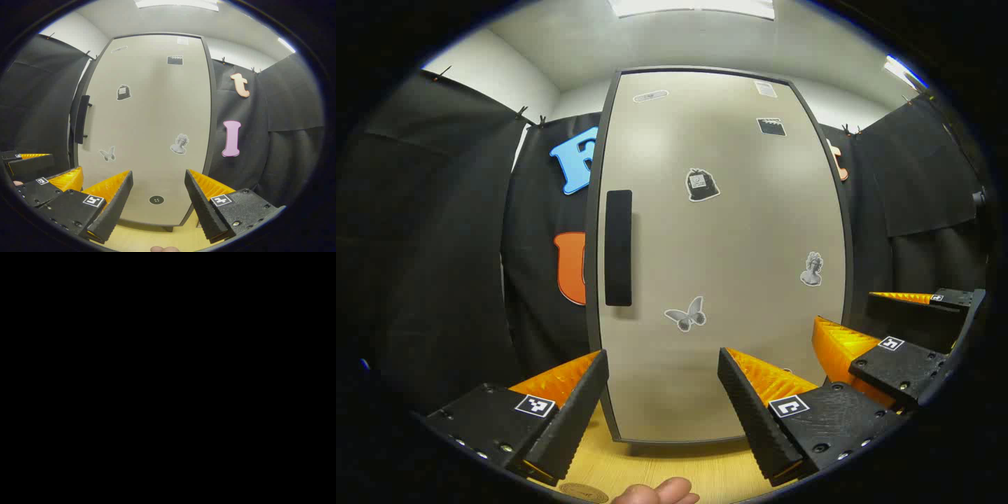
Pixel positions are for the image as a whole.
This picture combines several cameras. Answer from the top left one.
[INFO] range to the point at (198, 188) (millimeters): 95
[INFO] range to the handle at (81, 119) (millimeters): 237
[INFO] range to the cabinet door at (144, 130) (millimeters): 264
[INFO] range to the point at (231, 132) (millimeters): 862
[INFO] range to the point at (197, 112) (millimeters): 269
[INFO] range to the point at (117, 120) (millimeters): 266
